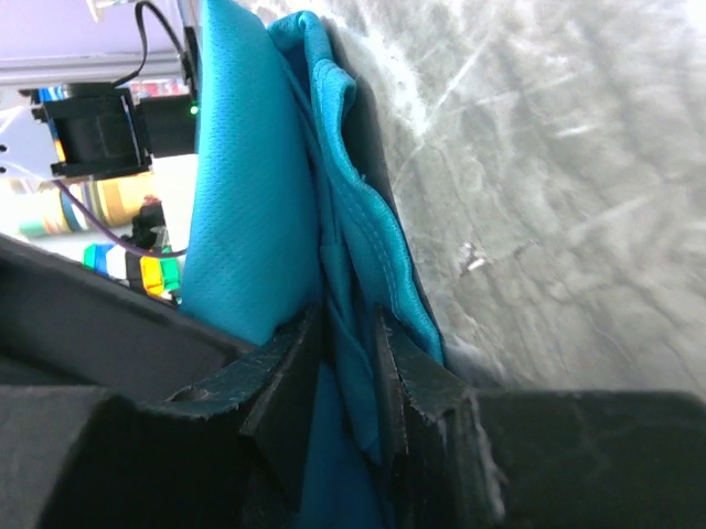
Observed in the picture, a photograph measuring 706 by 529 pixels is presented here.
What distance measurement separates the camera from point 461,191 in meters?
0.10

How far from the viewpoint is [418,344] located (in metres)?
0.12

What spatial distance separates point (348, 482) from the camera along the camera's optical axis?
0.14 m

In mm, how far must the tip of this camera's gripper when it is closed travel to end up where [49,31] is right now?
732

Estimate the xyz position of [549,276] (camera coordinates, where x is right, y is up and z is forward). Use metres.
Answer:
(0.034, -0.002, 0.077)

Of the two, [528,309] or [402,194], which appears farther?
[402,194]

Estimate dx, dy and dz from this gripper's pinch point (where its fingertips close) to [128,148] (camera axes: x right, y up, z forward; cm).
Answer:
(-22.0, 12.9, 26.7)

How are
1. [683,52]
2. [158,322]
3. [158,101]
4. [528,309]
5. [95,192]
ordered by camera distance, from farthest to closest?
[95,192] > [158,101] > [158,322] > [528,309] > [683,52]

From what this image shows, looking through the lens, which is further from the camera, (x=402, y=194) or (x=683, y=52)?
(x=402, y=194)

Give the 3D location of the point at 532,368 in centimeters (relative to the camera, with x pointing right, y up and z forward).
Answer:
(3.4, -2.1, 8.7)

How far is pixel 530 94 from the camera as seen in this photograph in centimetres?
7.2

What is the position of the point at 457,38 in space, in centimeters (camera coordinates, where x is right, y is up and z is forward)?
(1.9, 4.5, 8.6)

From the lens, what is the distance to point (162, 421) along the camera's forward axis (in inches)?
1.67

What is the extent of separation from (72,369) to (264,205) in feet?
0.20

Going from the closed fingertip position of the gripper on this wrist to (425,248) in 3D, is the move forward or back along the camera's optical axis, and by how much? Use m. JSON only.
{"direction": "back", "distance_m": 0.033}

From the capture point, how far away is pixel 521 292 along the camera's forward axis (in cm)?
8.5

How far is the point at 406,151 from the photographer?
113mm

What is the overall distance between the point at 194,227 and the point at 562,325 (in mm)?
92

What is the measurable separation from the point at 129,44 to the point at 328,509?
30.18 inches

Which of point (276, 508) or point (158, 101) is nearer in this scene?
point (276, 508)

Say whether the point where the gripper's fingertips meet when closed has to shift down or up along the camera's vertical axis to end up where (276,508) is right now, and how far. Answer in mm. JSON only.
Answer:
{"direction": "down", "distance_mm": 30}

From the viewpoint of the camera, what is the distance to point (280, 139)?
0.12 m

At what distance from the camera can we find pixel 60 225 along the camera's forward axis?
2268mm

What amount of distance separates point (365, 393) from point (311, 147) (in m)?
0.08

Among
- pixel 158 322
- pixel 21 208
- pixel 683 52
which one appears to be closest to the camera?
pixel 683 52

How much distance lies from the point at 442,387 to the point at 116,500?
56 mm

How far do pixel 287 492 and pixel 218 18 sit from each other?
0.13 m
